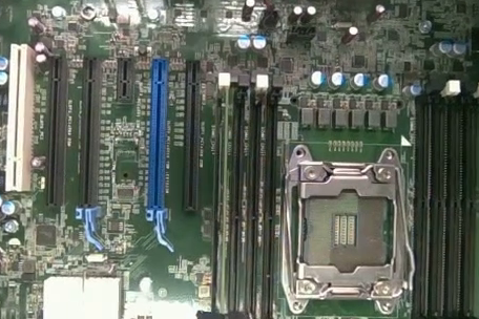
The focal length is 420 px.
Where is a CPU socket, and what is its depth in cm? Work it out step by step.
Pixel: (346, 246)
Edge pixels: (347, 163), (347, 299)
Span in the image = 299 - 163 = 136 px
True span ≈ 8.3 cm
Distance from the camera = focal length × true span / span in the image = 420 × 8.3 / 136 = 25.6 cm
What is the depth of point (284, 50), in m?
0.257
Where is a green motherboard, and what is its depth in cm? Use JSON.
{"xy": [175, 261], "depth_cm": 25.2}
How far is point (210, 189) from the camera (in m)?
0.253
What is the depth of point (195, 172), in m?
0.252
